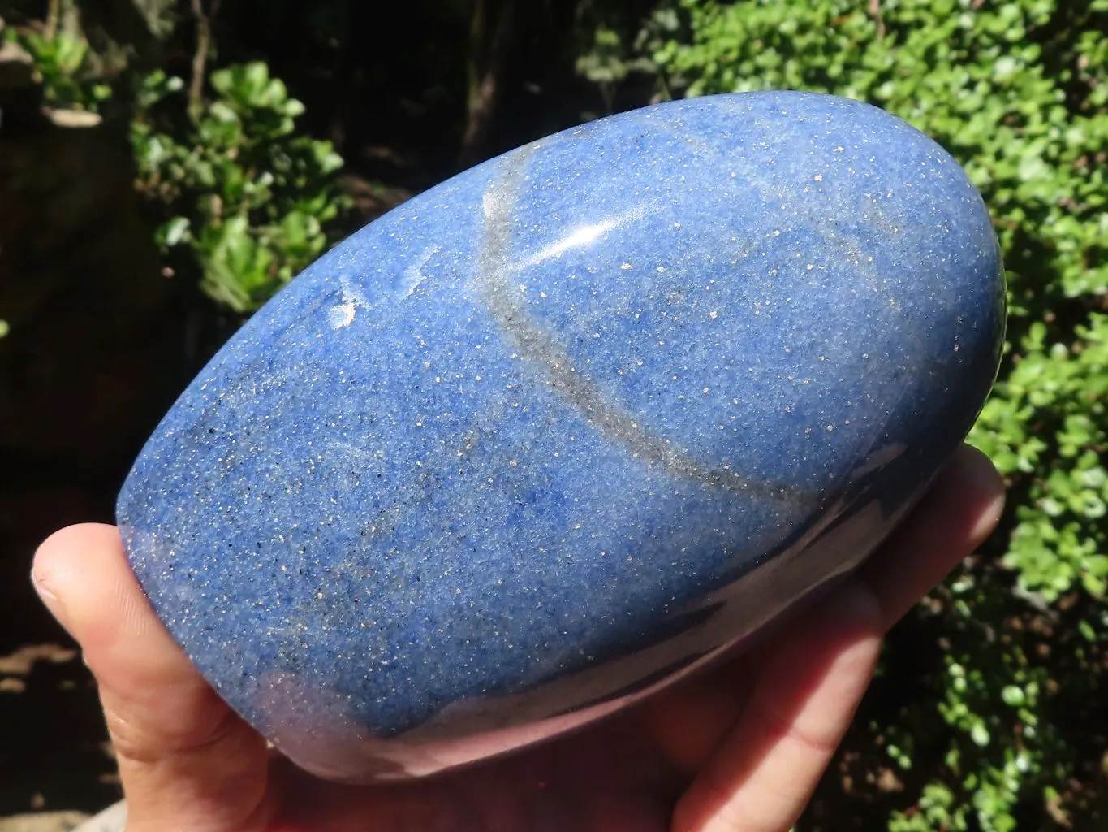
lens-to-lazulite free form at (571, 425) distance: 0.191 m
point-to-point distance the lazulite free form at (571, 425)–point (929, 353): 0.054 m
point (547, 253) camera distance: 0.193 m
point (929, 353) depth: 0.196 m
point (959, 200) camera depth: 0.200 m
d(point (444, 309), point (959, 200)): 0.080 m
